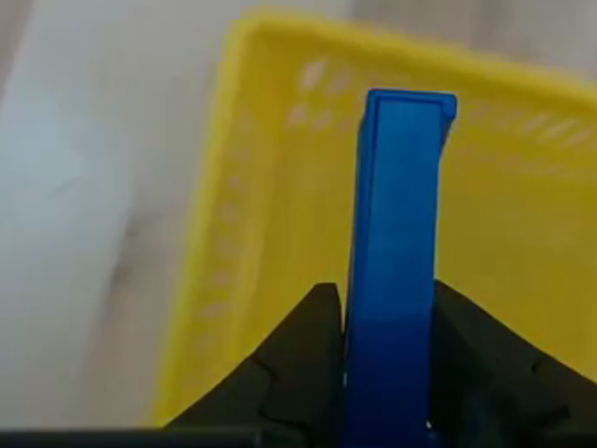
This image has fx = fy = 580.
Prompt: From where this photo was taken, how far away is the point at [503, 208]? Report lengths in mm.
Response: approximately 178 millimeters

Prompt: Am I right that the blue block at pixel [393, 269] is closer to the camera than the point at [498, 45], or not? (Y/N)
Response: Y

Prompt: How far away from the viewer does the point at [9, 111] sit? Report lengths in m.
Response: approximately 0.164 meters

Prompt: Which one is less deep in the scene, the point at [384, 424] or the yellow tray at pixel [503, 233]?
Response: the point at [384, 424]

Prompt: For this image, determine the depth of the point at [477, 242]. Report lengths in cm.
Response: approximately 17.7 centimeters

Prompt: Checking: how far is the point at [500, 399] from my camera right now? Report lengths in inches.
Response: approximately 2.5 inches

